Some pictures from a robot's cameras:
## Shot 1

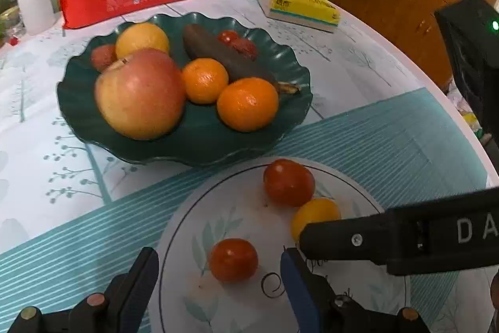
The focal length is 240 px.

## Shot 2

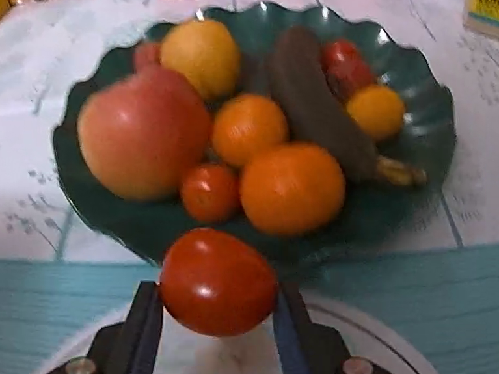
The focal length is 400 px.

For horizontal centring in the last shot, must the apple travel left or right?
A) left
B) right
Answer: B) right
